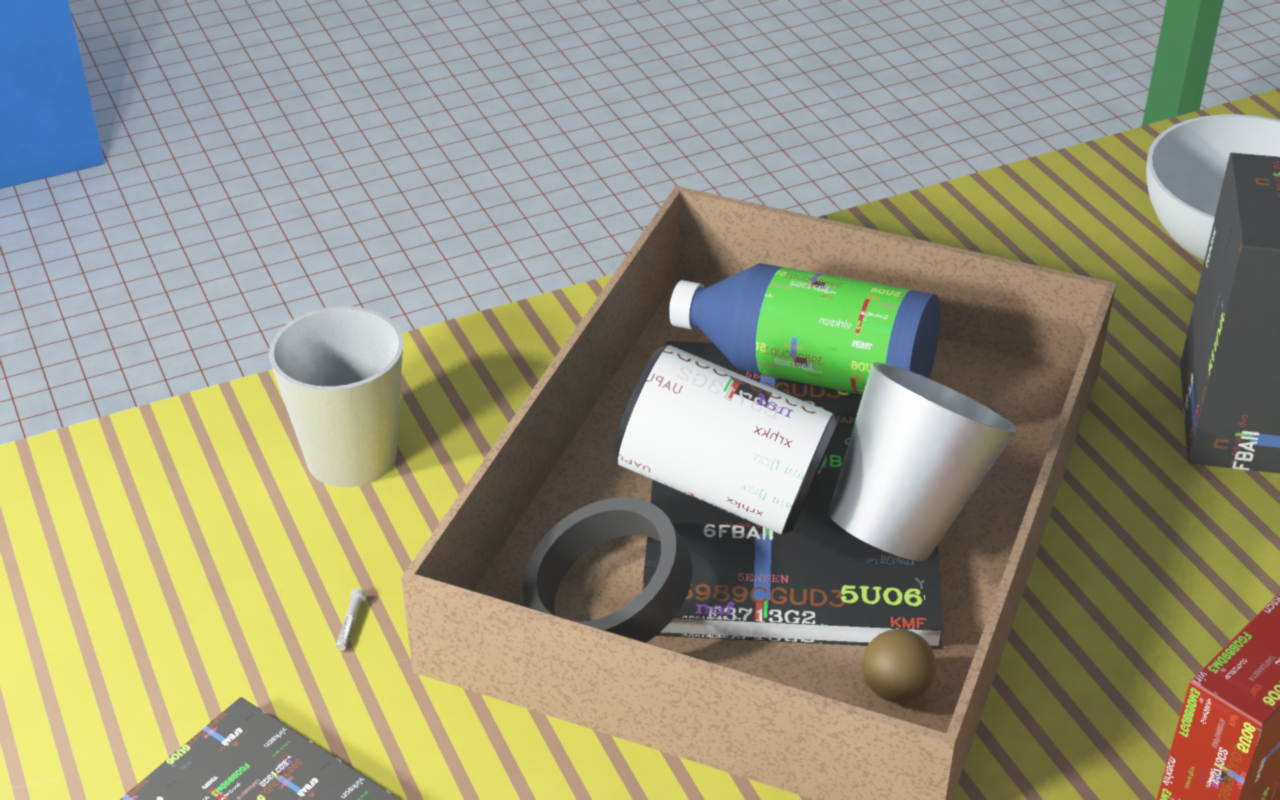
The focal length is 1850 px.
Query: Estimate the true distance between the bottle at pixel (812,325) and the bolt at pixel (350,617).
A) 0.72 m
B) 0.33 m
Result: B) 0.33 m
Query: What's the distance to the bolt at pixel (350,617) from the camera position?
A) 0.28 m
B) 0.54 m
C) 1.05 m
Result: C) 1.05 m
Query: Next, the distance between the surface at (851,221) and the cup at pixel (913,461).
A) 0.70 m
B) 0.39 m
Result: B) 0.39 m
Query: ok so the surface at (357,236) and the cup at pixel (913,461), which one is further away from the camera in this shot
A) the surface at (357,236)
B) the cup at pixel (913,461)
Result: A) the surface at (357,236)
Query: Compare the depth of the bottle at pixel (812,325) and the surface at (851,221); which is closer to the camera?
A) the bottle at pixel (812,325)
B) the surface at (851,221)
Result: A) the bottle at pixel (812,325)
